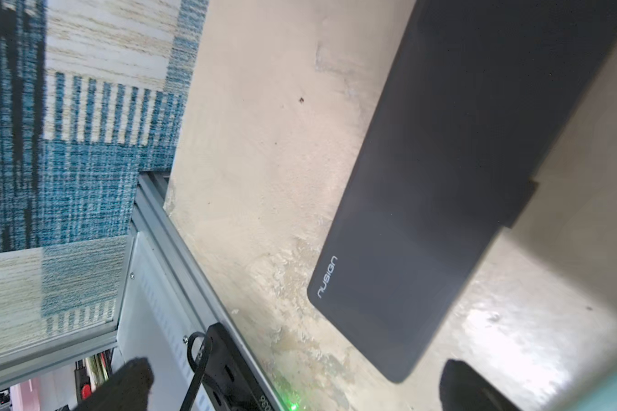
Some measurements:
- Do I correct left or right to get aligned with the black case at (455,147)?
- Right
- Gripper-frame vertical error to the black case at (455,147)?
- 4.6 centimetres up
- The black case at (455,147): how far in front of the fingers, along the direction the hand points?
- 7.9 centimetres
